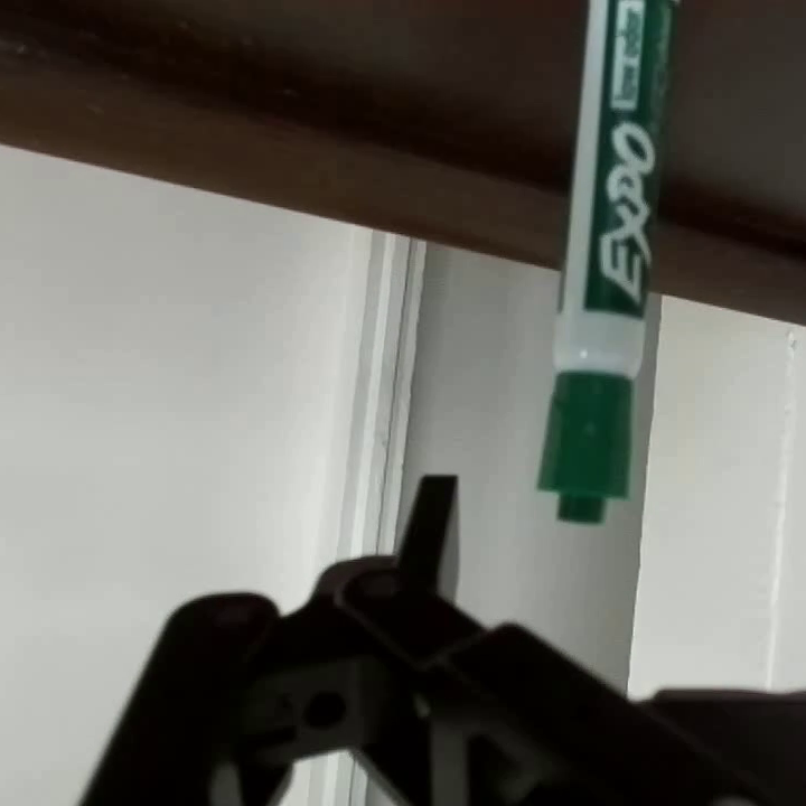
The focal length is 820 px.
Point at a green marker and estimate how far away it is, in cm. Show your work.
Position in the image: (614, 235)
Edges: (567, 256), (650, 264)
Span in pixels = sqrt((650 - 567)^2 + (264 - 256)^2) = 83 px
Physical span: about 1.6 cm
Distance = focal length * physical span / span in pixels = 820 * 1.6 / 83 = 15.8 cm
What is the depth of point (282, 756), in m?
0.112
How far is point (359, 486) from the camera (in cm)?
123.9
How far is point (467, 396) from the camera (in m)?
1.337
